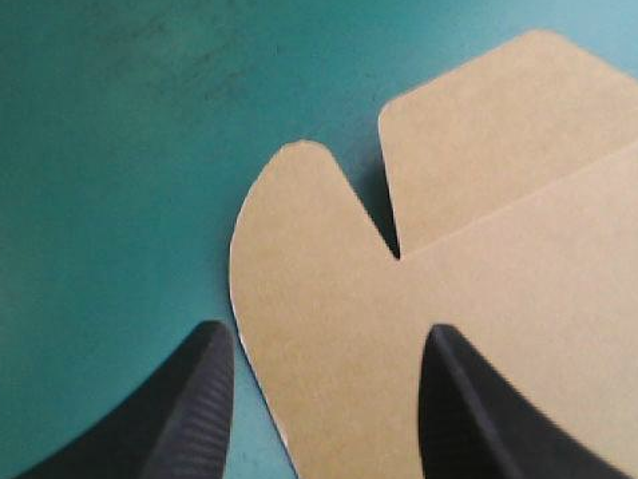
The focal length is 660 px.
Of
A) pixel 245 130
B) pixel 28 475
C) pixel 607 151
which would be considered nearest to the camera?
pixel 28 475

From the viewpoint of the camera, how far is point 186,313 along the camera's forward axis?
388 mm

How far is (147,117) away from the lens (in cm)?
44.1

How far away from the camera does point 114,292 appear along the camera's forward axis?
0.39m

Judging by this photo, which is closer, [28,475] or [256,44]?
[28,475]

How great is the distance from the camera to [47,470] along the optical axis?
0.247ft

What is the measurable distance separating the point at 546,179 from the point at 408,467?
0.17 metres

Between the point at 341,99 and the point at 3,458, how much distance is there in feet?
0.98

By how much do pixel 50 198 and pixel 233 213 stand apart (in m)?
0.11

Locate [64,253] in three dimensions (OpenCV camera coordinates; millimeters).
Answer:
(-150, 8, 394)

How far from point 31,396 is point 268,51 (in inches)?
10.83

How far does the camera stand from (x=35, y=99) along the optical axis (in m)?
0.44

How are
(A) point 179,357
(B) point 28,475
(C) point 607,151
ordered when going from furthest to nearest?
(C) point 607,151
(A) point 179,357
(B) point 28,475

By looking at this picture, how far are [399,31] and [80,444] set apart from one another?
467mm

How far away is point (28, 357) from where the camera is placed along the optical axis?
36.8cm

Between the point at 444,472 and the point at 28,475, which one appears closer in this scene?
the point at 28,475

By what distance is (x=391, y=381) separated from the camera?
15.15 inches

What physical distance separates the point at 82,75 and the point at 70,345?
0.618ft

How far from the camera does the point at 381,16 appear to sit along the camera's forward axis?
50.4cm

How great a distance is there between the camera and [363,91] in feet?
1.55

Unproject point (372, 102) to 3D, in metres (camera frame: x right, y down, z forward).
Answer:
(0.039, -0.099, 0.470)

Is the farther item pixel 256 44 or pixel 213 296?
pixel 256 44

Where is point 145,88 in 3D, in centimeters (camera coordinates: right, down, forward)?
(-12.0, -10.4, 45.0)
